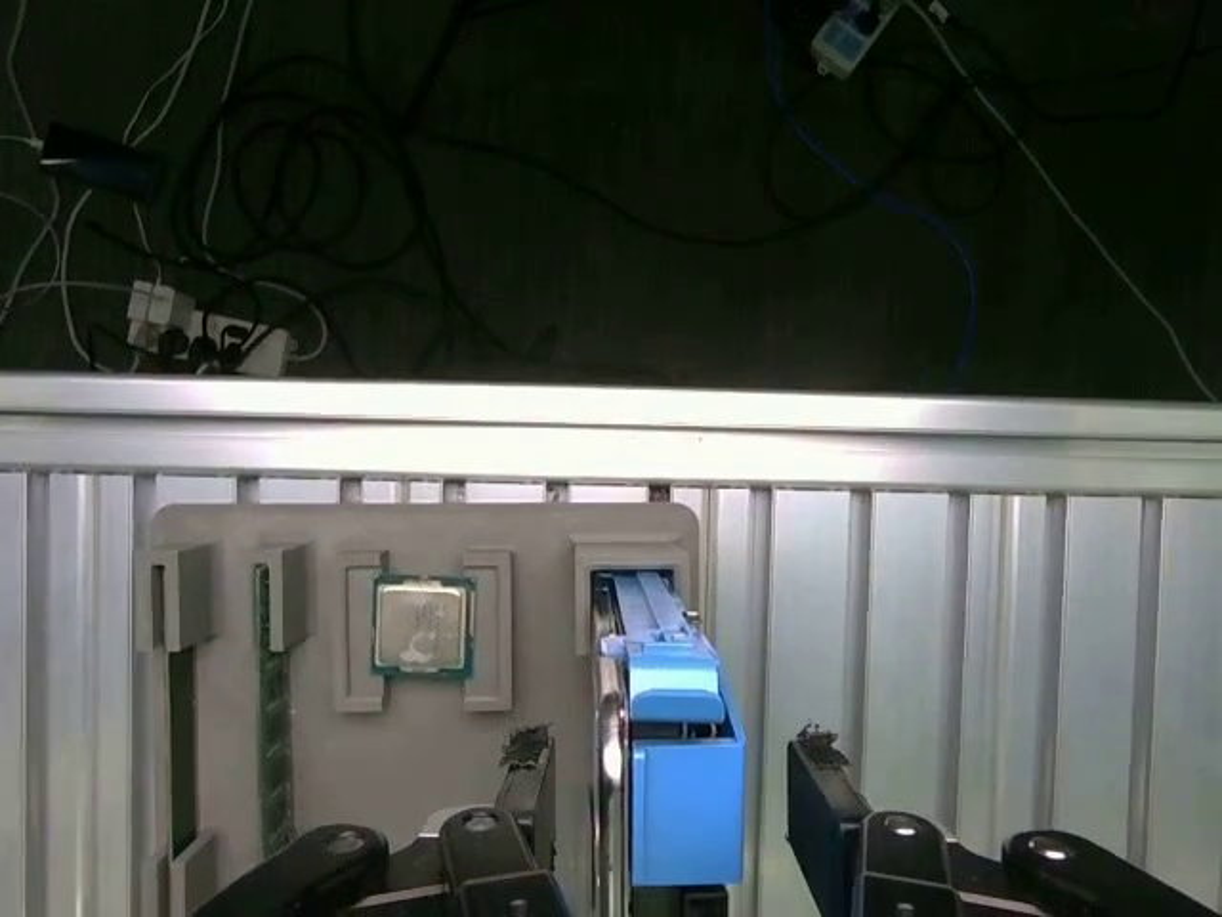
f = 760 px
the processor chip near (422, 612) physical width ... 0.03 m
